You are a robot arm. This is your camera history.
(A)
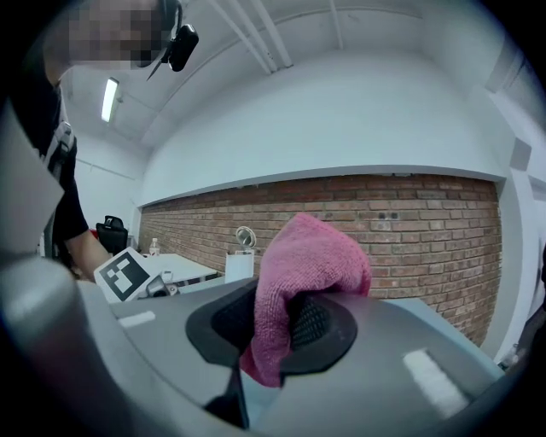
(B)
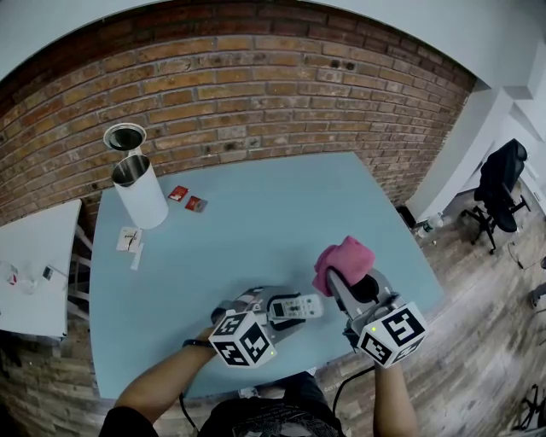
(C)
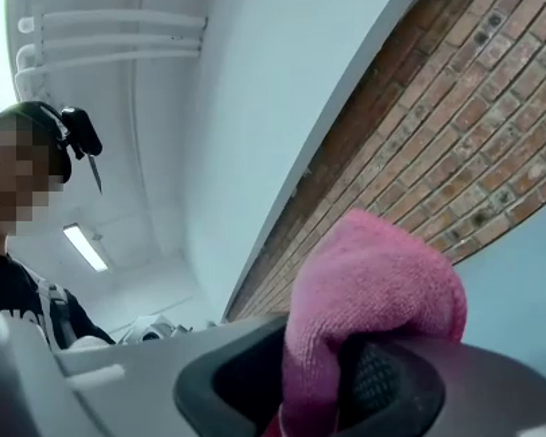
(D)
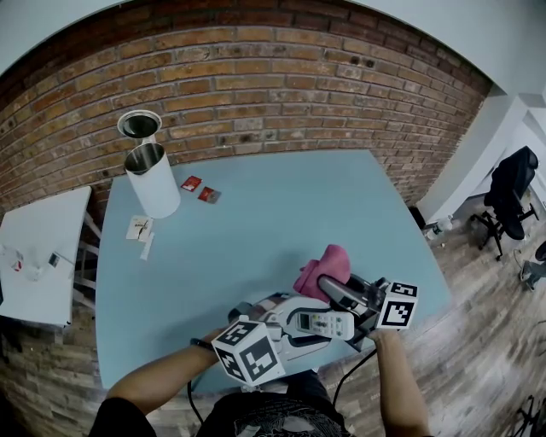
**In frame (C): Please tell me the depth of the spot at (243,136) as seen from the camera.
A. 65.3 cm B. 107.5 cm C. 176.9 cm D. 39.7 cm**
B.

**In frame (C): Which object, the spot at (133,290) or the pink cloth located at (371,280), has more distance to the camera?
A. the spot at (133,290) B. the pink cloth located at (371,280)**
A.

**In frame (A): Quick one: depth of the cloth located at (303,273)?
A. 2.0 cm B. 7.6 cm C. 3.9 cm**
B.

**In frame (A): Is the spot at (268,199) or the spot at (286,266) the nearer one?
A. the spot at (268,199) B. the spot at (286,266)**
B.

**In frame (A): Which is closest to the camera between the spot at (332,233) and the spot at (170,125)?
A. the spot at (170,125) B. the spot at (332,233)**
B.

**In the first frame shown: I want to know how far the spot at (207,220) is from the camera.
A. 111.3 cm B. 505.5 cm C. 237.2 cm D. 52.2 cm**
A.

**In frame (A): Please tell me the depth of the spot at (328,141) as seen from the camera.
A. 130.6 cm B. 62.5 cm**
B.

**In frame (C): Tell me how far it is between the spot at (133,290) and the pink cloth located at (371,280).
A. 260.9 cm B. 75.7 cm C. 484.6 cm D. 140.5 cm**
C.

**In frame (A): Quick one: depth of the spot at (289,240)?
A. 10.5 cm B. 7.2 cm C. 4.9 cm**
A.

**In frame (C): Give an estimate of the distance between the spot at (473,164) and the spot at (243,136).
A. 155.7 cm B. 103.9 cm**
B.

